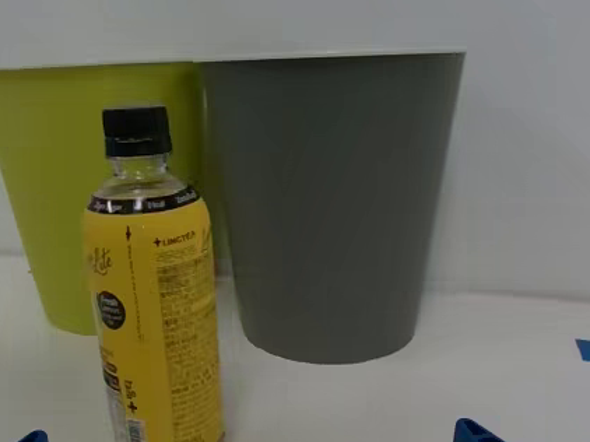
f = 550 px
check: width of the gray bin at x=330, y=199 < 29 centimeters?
Yes.

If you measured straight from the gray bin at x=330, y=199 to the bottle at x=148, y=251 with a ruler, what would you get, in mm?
173 millimeters.

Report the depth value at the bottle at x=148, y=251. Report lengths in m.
0.246 meters.

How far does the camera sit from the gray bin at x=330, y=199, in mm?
380 millimeters.

